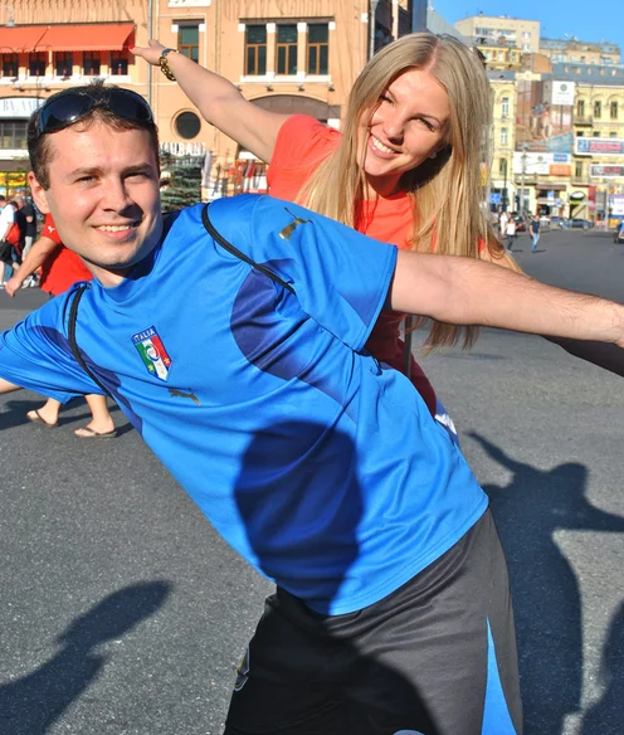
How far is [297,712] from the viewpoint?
208cm

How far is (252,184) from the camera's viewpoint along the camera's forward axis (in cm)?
4398

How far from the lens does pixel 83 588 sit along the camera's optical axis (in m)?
4.19

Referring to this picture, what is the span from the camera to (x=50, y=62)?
154ft

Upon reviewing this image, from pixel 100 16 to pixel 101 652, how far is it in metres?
46.8

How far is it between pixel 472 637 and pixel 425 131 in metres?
1.32

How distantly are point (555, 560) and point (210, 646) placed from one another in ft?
5.69

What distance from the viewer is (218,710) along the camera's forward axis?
10.5 ft

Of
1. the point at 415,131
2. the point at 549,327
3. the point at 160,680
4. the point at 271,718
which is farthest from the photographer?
the point at 160,680

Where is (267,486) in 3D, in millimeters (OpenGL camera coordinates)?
(-84, -224, -1915)

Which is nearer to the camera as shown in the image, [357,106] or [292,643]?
[292,643]

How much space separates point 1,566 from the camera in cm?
445

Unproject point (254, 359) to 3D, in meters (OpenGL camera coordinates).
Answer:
(-0.10, 0.01, -1.84)

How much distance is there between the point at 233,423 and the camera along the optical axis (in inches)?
74.7

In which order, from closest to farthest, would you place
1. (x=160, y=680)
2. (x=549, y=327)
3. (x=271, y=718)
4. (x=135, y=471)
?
(x=549, y=327) → (x=271, y=718) → (x=160, y=680) → (x=135, y=471)

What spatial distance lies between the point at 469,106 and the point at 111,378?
45.3 inches

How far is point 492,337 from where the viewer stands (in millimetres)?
12226

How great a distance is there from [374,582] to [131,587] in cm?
255

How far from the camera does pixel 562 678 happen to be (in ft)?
11.4

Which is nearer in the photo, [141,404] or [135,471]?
[141,404]

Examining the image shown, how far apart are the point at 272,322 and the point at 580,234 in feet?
217

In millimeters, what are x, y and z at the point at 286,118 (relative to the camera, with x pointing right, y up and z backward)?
(-76, 736, -3006)

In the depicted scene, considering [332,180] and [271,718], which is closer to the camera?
[271,718]
